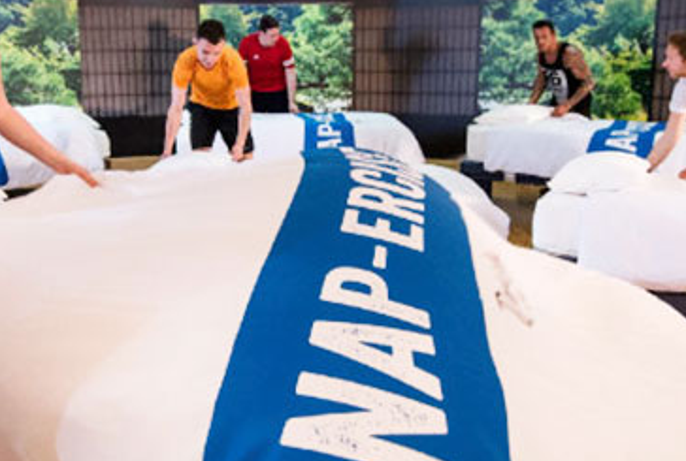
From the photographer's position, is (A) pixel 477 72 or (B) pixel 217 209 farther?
(A) pixel 477 72

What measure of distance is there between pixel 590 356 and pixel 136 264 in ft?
2.47

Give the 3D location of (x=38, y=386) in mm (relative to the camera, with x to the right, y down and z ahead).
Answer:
(-383, 196, 907)

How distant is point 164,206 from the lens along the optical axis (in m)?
1.40

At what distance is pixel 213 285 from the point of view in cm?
110

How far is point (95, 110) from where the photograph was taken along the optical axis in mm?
7711

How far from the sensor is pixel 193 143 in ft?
14.1

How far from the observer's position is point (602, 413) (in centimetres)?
108

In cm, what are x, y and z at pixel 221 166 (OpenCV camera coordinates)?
(-31, -16, 187)

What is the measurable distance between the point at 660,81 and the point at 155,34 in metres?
4.85

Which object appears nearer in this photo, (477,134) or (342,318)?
(342,318)

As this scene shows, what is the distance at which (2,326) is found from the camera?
0.94 meters

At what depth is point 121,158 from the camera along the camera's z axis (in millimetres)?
7747

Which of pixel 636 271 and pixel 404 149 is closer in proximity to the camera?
pixel 636 271

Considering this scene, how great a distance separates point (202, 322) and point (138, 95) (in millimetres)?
7259

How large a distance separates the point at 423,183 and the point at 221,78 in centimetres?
259

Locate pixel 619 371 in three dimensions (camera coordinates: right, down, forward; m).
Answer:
(0.43, 0.22, 1.22)

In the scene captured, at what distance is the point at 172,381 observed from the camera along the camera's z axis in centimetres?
92

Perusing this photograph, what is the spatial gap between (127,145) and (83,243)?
22.8ft

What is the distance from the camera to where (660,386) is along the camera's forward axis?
46.5 inches

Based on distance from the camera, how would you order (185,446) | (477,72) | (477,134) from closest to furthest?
(185,446) → (477,134) → (477,72)

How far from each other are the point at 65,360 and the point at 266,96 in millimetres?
4949

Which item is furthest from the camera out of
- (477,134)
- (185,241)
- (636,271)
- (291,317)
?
(477,134)
